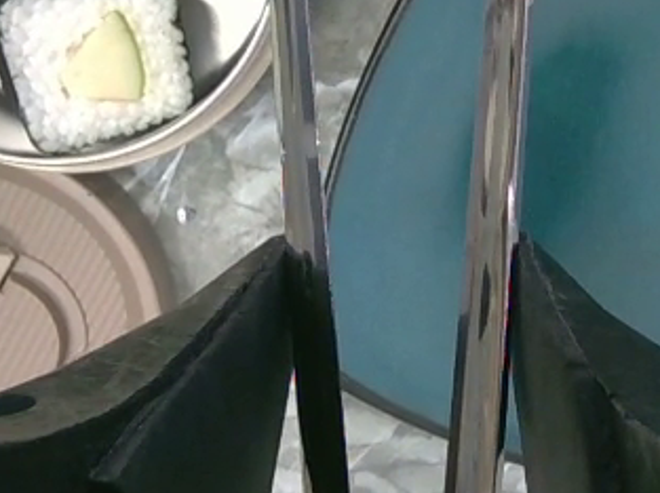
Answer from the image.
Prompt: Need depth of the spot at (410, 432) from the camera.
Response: 0.287 meters

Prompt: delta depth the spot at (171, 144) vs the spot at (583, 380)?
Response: 0.132 meters

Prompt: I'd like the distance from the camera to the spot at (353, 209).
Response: 0.245 meters

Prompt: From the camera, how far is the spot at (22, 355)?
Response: 0.258 meters

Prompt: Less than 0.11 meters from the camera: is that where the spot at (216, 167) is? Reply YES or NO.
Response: NO

